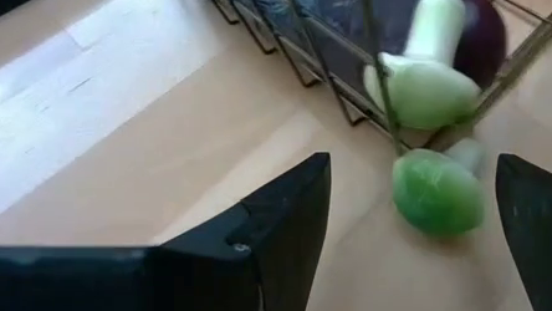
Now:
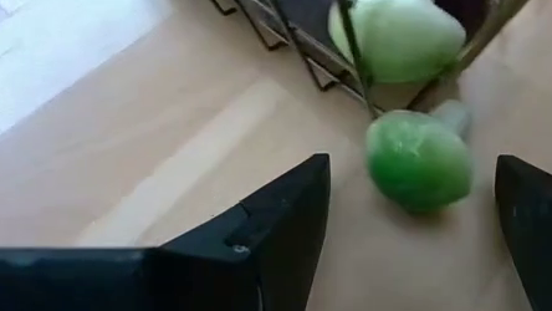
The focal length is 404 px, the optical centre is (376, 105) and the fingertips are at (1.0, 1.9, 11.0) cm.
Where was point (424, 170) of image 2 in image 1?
[442, 201]
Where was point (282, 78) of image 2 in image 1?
[318, 112]
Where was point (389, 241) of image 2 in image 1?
[408, 260]
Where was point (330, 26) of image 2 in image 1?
[364, 80]
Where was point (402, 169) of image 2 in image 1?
[422, 199]
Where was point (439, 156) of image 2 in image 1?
[455, 190]
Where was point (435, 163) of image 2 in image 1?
[452, 196]
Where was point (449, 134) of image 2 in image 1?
[464, 172]
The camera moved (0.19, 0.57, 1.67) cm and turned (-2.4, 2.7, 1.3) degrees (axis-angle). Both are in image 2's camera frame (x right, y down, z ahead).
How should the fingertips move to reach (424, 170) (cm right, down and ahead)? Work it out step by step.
Same point in image 1: (442, 201)
Lens distortion: small, but there's too little parallax to triangulate reliably
Depth ≈ 9.2 cm
Right of the camera = (x - centre x) * depth / focal length = (424 - 376) * 9.2 / 404 = 1.1 cm
Down from the camera = (y - centre y) * depth / focal length = (170 - 105) * 9.2 / 404 = 1.5 cm
Offset = (right, down, depth) - fingertips = (1.1, 1.5, 9.2) - (1.0, 1.9, 11.0) = (0.1, -0.4, -1.8) cm
Is that point where the fingertips would close? maybe
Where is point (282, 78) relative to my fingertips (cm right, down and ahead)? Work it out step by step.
Same point in image 1: (318, 112)
Lens distortion: small
With the camera's turn undone = (318, 112) rotated by (2.4, -2.7, -1.3) degrees = (298, 97)
Shift in y = 97 - 78 = 19 px
Pixels from centre = 97 - 105 = -8 px
Depth = (focal length * move down - pixels from centre * move ahead) / shift = (404 * 0.57 - (-8) * 1.67) / 19 = (230.28 - (-13.36)) / 19 = 243.64 / 19 = 12.8 cm
Right of the camera = (x - centre x) * depth / focal length = (282 - 376) * 12.8 / 404 = -3.0 cm
Down from the camera = (y - centre y) * depth / focal length = (78 - 105) * 12.8 / 404 = -0.9 cm
Offset = (right, down, depth) - fingertips = (-3.0, -0.9, 12.8) - (1.0, 1.9, 11.0) = (-4.0, -2.8, 1.8) cm
Is that point where the fingertips would close? no
